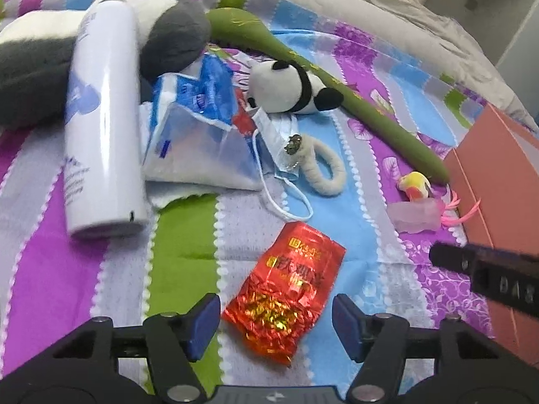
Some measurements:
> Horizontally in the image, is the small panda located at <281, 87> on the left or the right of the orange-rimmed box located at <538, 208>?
left
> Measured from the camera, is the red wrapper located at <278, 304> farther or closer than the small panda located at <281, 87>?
closer
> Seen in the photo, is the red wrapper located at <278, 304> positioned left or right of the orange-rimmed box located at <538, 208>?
left
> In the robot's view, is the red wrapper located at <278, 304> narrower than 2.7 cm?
no
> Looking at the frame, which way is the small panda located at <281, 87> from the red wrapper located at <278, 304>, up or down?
up
